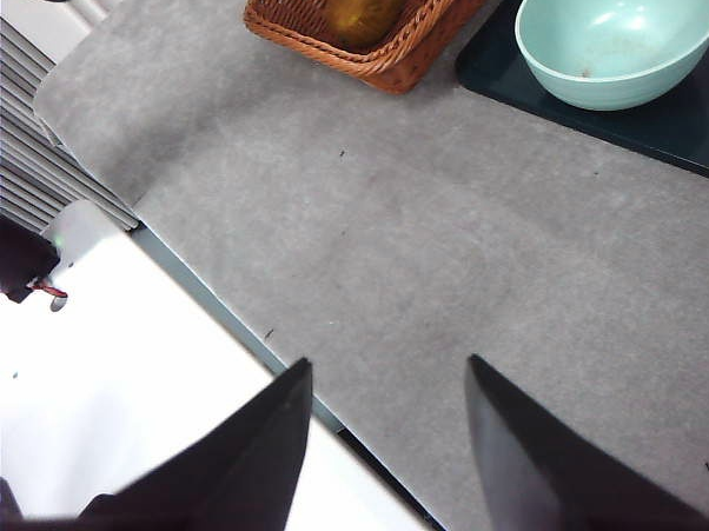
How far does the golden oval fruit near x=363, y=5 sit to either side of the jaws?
0.02 metres left
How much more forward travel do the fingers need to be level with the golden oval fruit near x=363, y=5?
around 0.37 metres
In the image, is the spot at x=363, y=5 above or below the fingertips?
above
